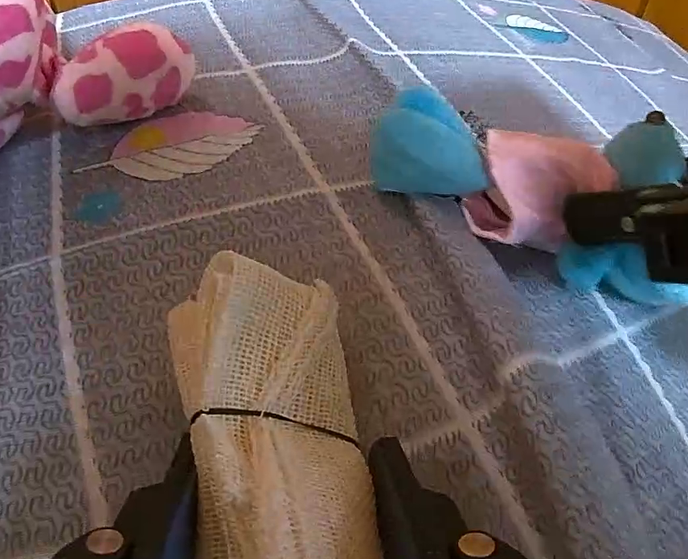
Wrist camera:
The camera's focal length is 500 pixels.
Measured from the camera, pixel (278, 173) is 0.198 m away.
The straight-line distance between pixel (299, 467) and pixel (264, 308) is 0.040 m.
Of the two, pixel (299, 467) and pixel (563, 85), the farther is pixel (563, 85).
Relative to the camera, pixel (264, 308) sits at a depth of 0.117 m.
